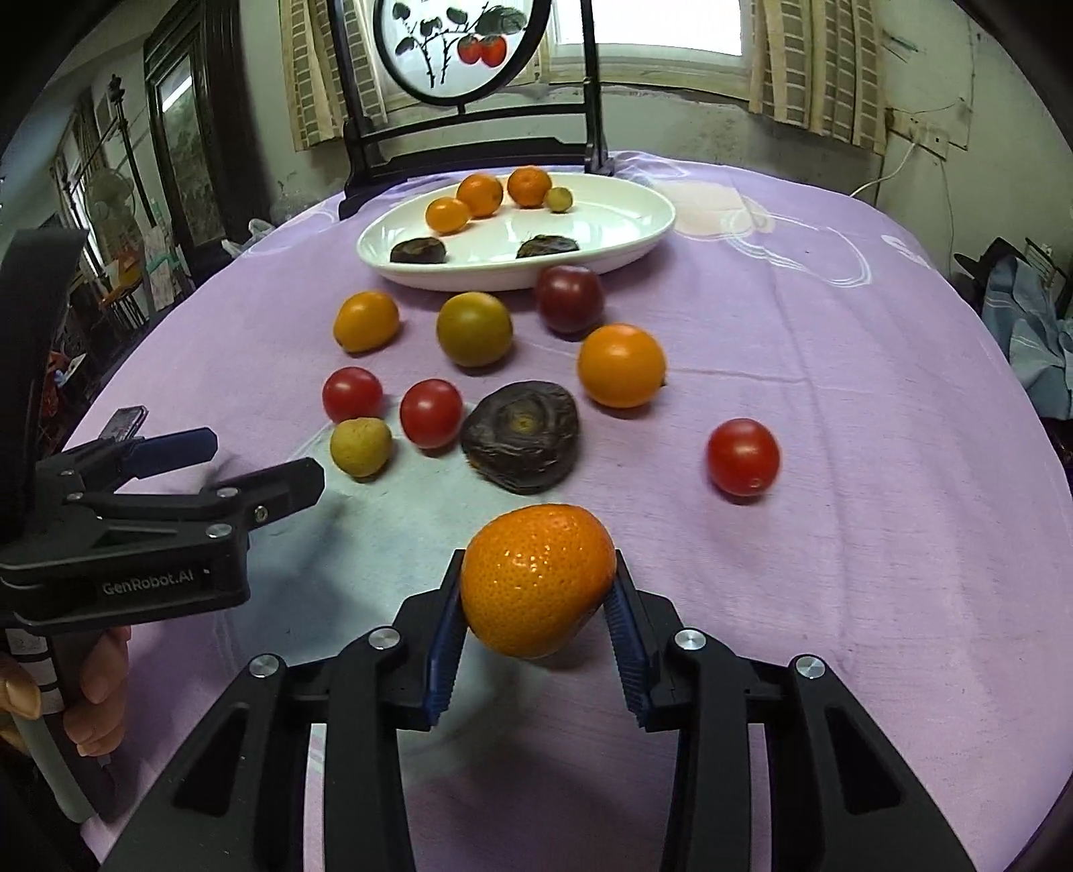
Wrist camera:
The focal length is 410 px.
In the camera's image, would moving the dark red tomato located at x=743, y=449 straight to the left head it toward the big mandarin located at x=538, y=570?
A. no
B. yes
B.

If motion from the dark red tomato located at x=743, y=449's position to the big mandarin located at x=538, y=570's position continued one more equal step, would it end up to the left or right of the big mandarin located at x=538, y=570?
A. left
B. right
A.

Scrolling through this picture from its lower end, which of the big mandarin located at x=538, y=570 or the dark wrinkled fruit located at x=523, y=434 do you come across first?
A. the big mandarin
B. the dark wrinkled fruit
A.

